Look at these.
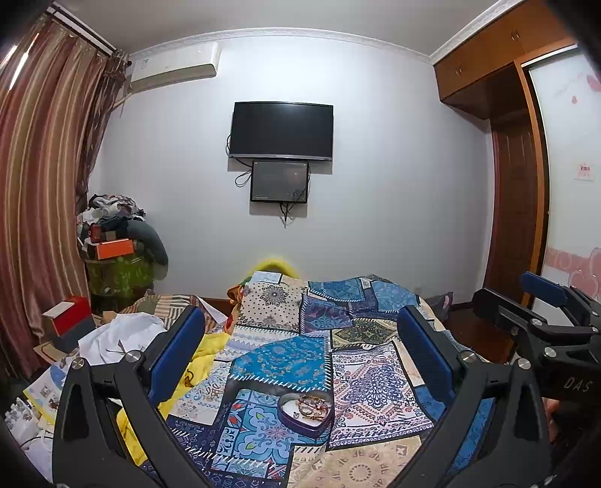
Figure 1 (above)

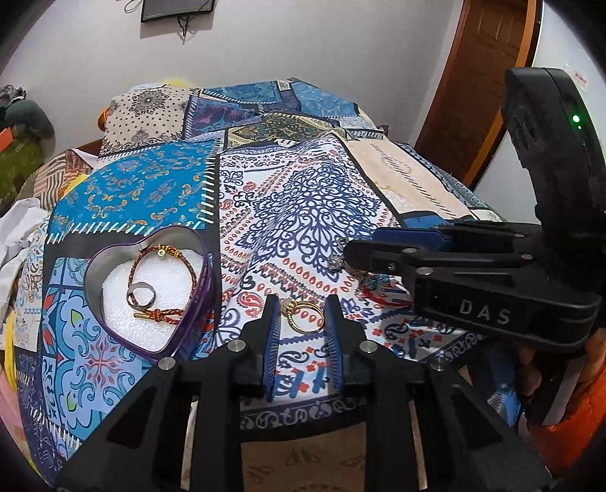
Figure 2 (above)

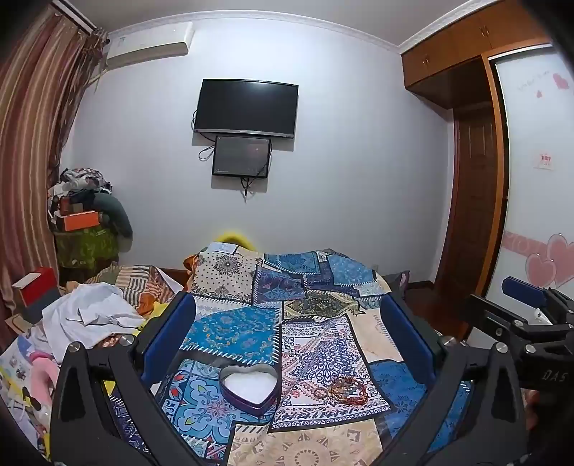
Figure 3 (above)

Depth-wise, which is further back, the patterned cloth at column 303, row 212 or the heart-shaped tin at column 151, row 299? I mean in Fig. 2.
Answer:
The patterned cloth
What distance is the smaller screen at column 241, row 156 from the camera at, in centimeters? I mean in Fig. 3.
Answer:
145.8 centimeters
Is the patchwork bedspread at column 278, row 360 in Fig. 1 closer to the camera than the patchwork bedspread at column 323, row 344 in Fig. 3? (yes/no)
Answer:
No
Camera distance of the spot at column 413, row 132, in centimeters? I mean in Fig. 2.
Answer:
194.4 centimeters
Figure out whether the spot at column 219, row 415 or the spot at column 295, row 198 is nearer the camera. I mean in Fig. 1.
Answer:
The spot at column 219, row 415
